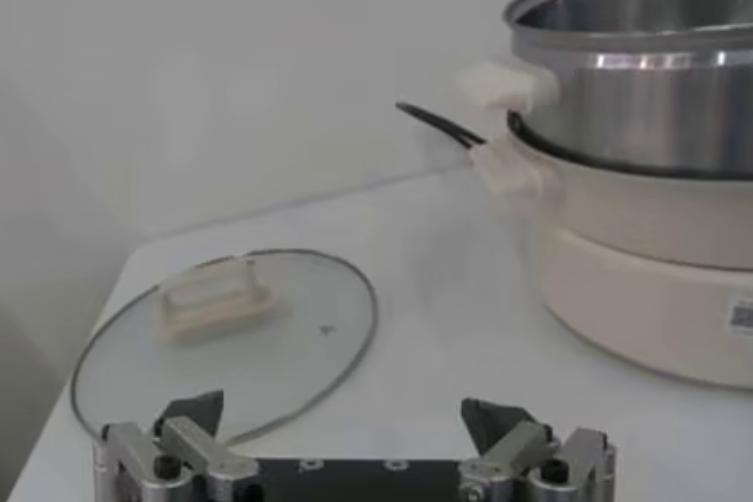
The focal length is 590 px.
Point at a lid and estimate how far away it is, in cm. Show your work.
Position in the image: (256, 327)
Opposite edges: (80, 415), (371, 288)
Size in pixels = √((371 - 80)² + (415 - 288)²) = 318 px
Physical size ≈ 26.9 cm
Depth = focal length · physical size / size in pixels = 590 · 26.9 / 318 = 49.9 cm
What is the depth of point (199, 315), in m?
0.504
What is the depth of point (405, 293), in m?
0.523
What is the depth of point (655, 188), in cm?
30.8
